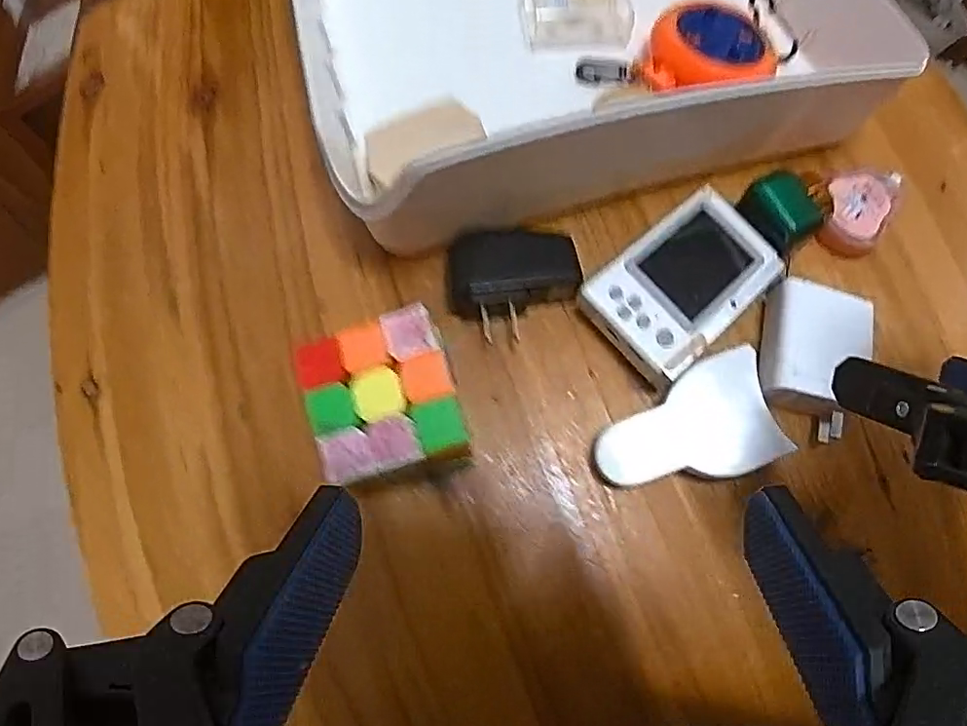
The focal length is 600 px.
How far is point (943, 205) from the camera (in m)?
0.323
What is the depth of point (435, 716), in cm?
21.8
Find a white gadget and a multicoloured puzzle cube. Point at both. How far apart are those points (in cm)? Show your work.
White gadget: pixel (667, 298), depth ~ 25.8 cm
Multicoloured puzzle cube: pixel (380, 395), depth ~ 20.6 cm
Offset in the image plane ~ 11.8 cm
Depth offset = 25.8 - 20.6 = 5.2 cm
Straight-line distance = sqrt(offset in the image plane**2 + depth offset**2) = sqrt(11.8**2 + 5.2**2) = 12.9 cm
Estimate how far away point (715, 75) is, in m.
0.289
